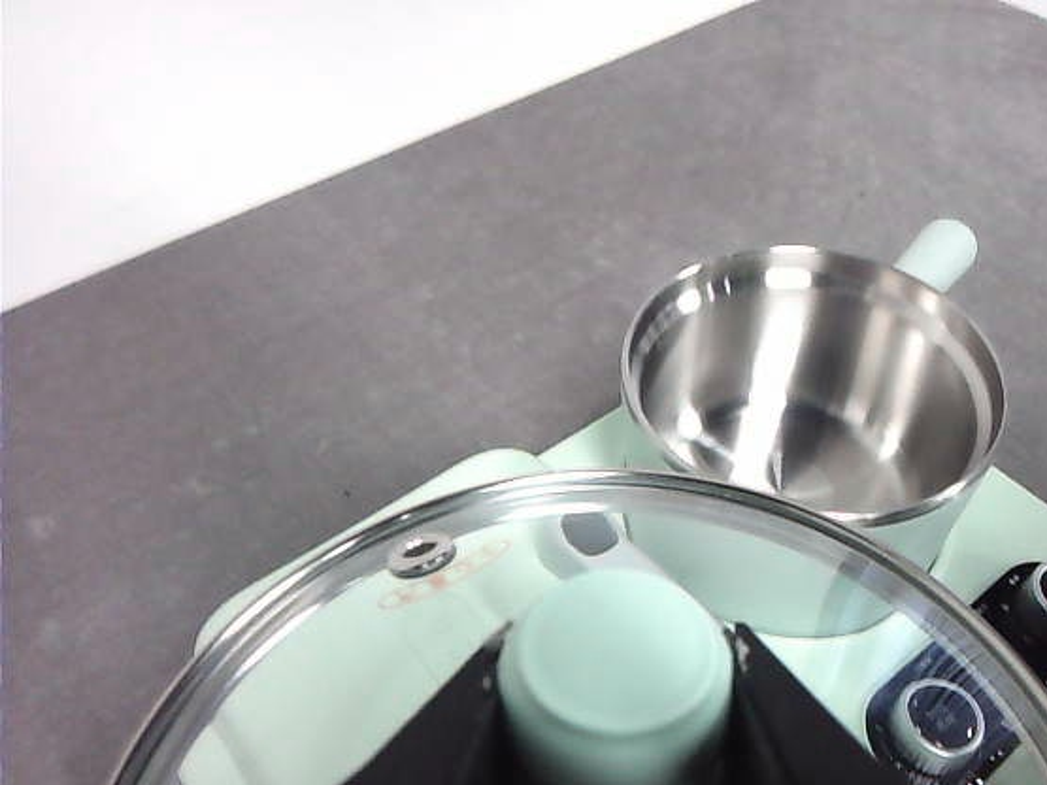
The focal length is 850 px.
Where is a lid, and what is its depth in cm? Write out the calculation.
Pixel: (340, 642)
Opposite edges: (175, 683), (1043, 689)
Span in pixels = sqrt((1043 - 175)^2 + (689 - 683)^2) = 868 px
Real span: about 14.9 cm
Depth = focal length * real span / span in pixels = 850 * 14.9 / 868 = 14.6 cm
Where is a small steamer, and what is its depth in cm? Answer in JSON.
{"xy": [946, 342], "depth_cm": 38.0}
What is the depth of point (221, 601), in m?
0.444
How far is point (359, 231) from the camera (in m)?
0.638
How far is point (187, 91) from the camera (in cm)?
57.6
